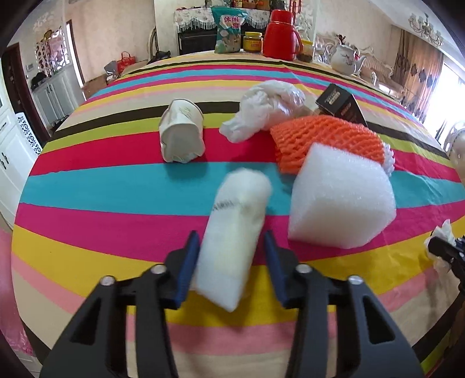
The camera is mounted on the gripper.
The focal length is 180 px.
Relative to the camera, where is the white tissue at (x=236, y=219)? Axes are x right, y down, z forward; units are millimetres.
(3, 18, 109)
